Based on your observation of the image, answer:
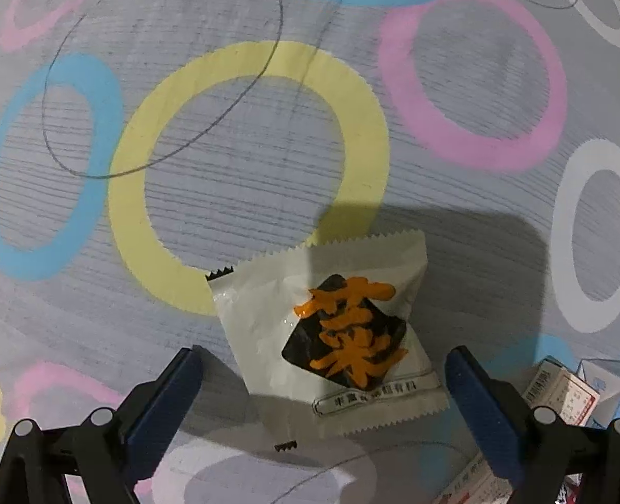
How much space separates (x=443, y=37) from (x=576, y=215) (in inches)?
4.19

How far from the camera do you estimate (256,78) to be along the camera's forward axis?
0.10 meters

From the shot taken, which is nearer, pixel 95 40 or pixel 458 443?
pixel 95 40

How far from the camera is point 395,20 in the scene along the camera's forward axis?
10.3 centimetres

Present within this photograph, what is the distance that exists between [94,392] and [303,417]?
98mm

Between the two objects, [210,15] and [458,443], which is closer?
[210,15]

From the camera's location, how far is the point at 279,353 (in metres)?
0.11

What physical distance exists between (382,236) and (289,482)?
0.392 ft

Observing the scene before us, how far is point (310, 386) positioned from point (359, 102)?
0.355ft

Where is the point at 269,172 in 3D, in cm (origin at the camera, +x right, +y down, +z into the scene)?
(-1.4, -2.8, 10.8)

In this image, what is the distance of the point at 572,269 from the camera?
0.12 metres

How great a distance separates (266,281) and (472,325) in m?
0.09

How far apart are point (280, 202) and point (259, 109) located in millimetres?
35

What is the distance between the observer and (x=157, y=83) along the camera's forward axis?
0.10m

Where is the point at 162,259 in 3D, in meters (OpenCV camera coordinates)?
(-0.055, 0.002, 0.109)

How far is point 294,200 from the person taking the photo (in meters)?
0.11

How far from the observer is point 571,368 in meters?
0.12

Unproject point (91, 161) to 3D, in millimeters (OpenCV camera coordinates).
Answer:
(-89, -37, 103)

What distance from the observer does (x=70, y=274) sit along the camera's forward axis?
0.11 meters

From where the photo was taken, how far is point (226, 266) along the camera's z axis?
0.11m
